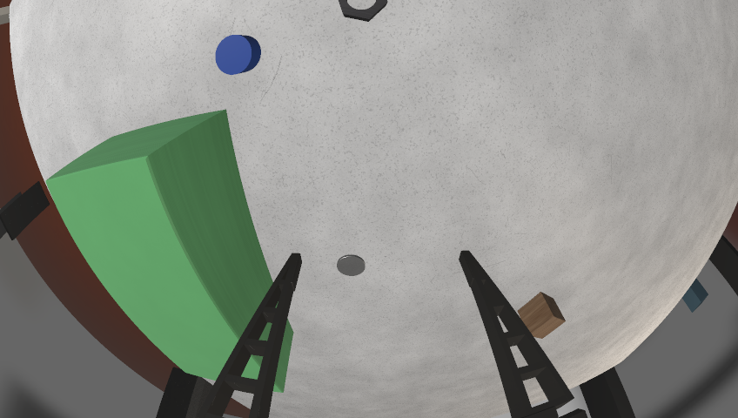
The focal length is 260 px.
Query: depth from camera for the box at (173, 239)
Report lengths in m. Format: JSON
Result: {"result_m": 0.082}
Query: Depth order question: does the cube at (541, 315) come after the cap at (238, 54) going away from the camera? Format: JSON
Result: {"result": true}
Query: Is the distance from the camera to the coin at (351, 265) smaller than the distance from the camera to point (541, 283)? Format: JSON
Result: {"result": true}
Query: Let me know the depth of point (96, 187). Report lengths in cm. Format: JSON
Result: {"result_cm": 6.8}
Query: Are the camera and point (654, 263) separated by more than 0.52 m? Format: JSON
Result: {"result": false}
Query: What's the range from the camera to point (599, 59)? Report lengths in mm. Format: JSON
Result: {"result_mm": 97}
